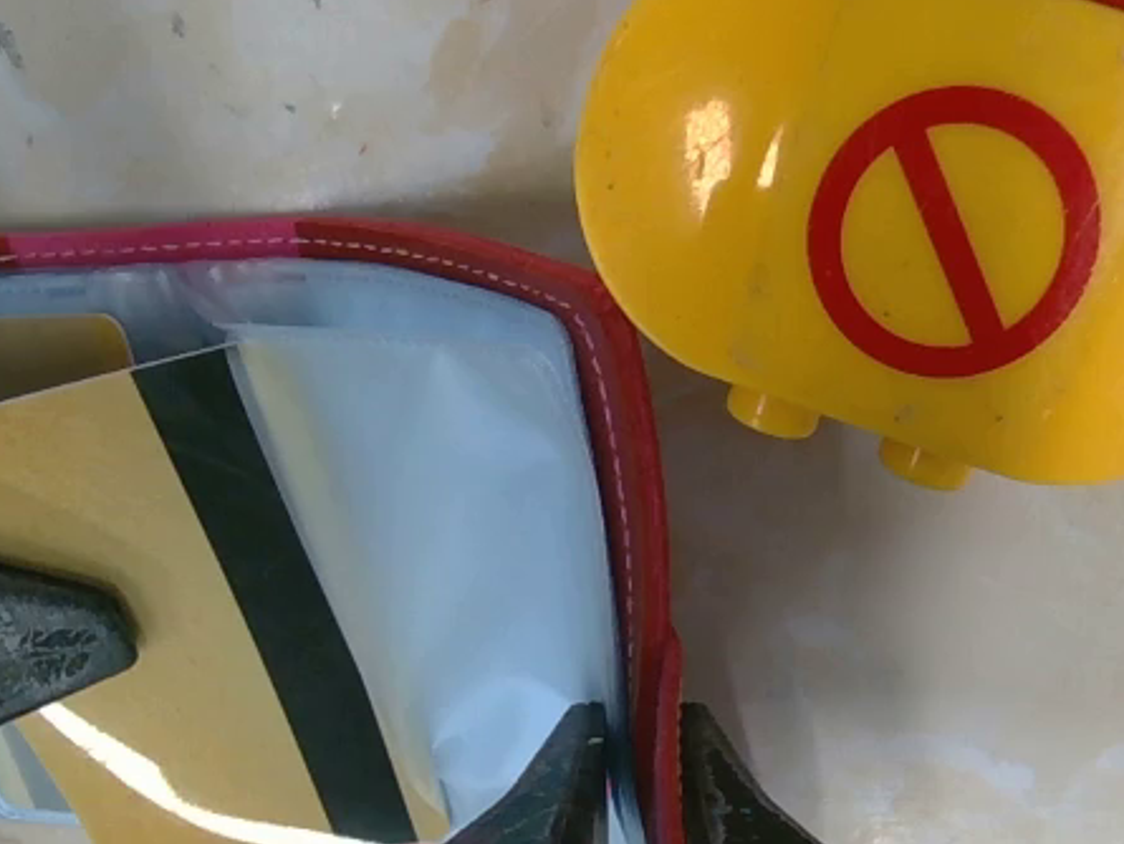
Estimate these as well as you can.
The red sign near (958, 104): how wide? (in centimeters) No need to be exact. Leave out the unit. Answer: 2
